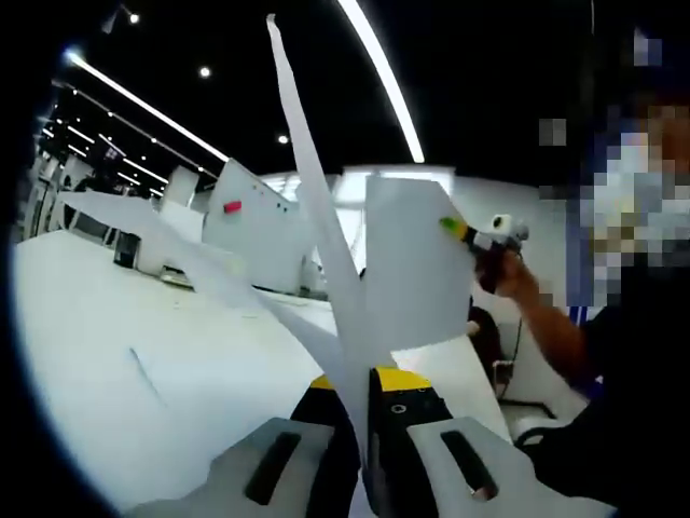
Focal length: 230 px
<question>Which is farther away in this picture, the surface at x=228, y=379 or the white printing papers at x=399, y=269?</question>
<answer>the white printing papers at x=399, y=269</answer>
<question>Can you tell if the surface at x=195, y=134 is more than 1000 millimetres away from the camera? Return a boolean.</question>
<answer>true</answer>
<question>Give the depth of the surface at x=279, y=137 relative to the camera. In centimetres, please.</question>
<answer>268.5 centimetres</answer>
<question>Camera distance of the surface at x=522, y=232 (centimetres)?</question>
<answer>35.0 centimetres</answer>
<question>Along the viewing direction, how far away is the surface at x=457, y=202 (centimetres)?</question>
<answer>256.1 centimetres</answer>
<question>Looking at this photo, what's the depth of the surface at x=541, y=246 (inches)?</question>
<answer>79.4 inches</answer>
